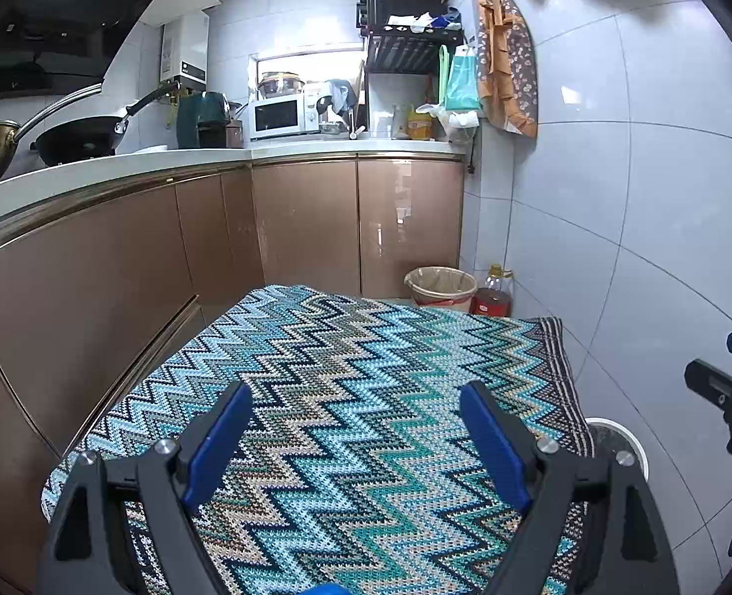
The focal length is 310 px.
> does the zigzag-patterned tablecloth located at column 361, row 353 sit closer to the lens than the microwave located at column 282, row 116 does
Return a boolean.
true
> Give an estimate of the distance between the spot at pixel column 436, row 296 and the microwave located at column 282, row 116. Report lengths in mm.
1333
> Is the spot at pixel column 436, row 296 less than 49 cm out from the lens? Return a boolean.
false
